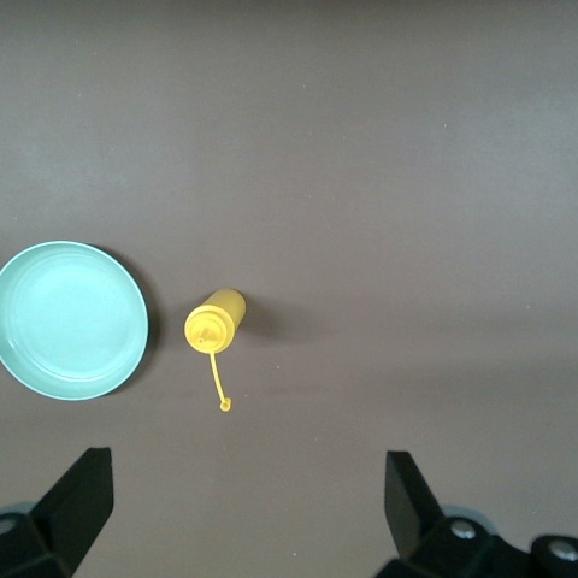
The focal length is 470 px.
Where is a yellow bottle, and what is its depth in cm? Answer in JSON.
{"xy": [212, 324], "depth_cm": 43.4}
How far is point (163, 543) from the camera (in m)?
0.634
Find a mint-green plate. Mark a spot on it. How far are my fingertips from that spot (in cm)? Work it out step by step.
Where the fingertips would meet: at (252, 460), depth: about 16.4 cm
Mint-green plate: at (68, 322), depth: about 58.5 cm
Forward = object depth - fingertip depth = 58.5 - 16.4 = 42.1 cm
Right of the fingertips: about -26.1 cm
Down from the fingertips: about -2.1 cm
Distance = sqrt(forward^2 + right^2 + down^2) = sqrt(42.1^2 + (-26.1)^2 + (-2.1)^2) = 49.6 cm
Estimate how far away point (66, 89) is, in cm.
54.7
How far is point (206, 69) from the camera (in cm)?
54.0
